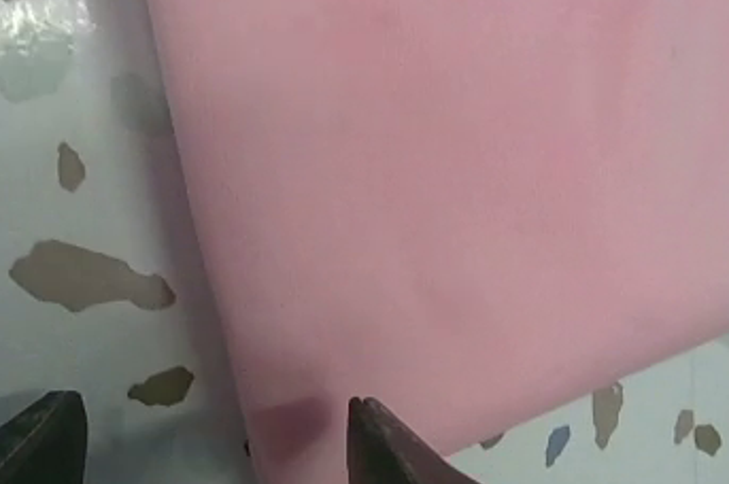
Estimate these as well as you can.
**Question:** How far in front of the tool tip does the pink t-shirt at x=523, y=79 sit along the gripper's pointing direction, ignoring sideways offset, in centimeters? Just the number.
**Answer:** 6.9

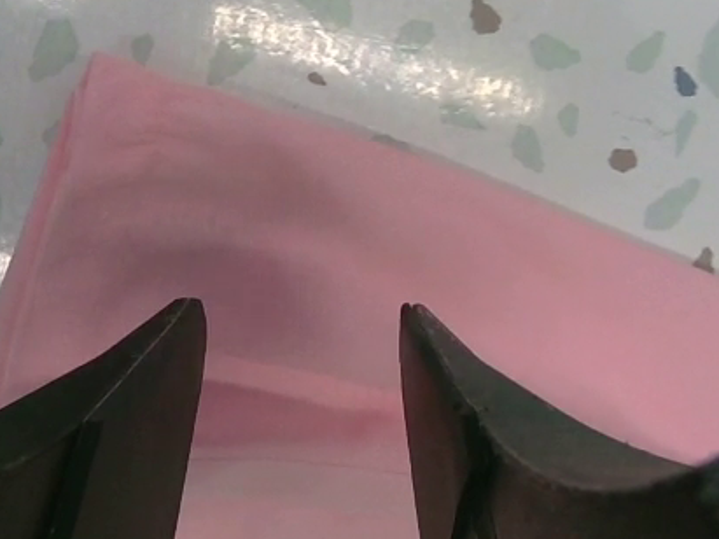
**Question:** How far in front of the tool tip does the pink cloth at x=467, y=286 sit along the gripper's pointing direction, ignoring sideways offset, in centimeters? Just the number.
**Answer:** 3.9

